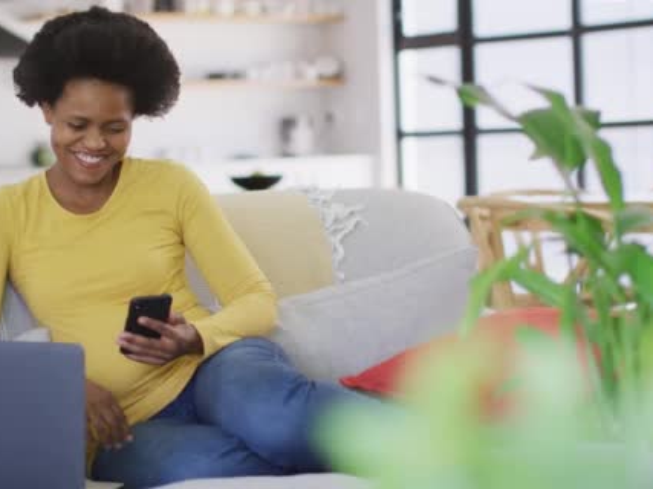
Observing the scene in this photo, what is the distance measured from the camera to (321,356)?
99.8 inches

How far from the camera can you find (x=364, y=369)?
2.57 metres

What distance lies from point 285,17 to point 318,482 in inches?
252

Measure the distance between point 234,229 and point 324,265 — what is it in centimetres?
19

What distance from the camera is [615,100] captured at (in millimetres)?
7574

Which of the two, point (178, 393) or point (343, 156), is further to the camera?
point (343, 156)

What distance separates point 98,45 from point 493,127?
5.55 metres

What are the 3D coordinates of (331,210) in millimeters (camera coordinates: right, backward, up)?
(9, -2838, 69)

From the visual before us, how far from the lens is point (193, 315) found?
255cm

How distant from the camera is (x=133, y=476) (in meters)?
2.22

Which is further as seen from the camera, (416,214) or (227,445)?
(416,214)

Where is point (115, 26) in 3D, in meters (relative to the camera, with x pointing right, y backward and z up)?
(-0.40, -2.68, 0.41)

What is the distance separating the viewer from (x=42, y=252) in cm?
251

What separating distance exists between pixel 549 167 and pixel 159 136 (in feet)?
6.99

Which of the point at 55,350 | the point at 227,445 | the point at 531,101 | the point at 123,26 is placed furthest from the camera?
the point at 531,101

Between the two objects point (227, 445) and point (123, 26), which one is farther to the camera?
point (123, 26)

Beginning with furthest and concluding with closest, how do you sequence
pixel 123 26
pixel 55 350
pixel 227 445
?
pixel 123 26, pixel 227 445, pixel 55 350

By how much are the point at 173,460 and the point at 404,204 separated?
904mm

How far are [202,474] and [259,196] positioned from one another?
0.81 m

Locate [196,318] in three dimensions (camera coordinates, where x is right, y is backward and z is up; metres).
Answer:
(-0.23, -2.55, -0.13)

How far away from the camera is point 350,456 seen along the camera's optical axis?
61cm

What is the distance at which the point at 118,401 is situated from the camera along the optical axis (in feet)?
8.06

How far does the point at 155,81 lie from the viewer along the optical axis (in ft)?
8.99
